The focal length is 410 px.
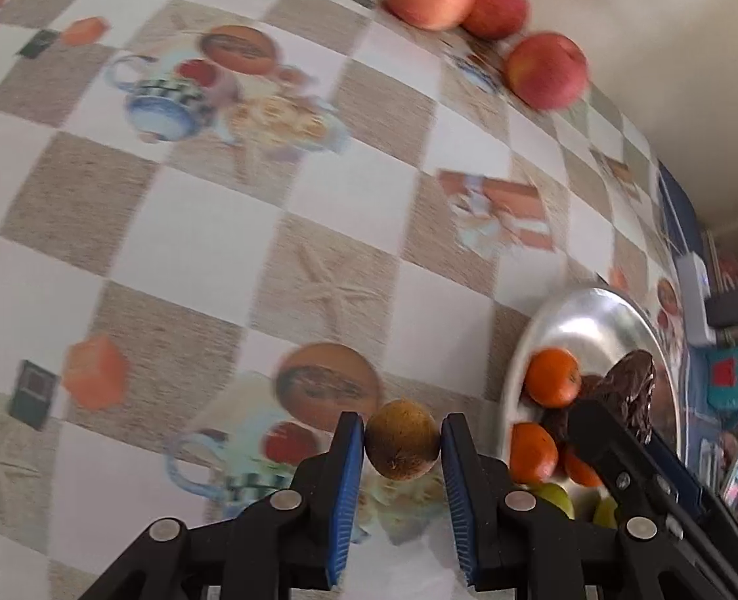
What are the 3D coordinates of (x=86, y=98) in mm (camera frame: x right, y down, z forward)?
(-148, -105, 151)

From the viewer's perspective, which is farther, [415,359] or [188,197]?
[415,359]

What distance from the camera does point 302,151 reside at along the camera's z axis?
7.85 inches

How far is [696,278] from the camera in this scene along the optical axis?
1.228 feet

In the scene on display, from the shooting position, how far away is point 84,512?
11.3 centimetres

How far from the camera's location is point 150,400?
139 mm

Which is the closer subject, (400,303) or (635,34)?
(400,303)

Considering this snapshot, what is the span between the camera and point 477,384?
0.21 metres

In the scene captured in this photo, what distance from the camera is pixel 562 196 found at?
28.3 centimetres

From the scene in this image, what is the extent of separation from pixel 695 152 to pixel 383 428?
25.32 inches

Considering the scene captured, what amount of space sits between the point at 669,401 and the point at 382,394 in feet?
0.85

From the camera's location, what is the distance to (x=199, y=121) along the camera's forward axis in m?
0.18

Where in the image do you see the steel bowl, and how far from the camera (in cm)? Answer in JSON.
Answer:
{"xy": [578, 317], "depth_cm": 24.8}

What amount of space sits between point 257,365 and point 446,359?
9.7 cm

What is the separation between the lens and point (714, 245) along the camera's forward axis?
0.52 m

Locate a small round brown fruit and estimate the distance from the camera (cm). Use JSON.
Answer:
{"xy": [401, 439], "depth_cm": 11.2}

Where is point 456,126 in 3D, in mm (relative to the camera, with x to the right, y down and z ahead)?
(57, -117, 250)

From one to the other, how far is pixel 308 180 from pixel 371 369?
0.324 ft

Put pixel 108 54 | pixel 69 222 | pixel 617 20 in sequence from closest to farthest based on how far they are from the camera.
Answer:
pixel 69 222 < pixel 108 54 < pixel 617 20
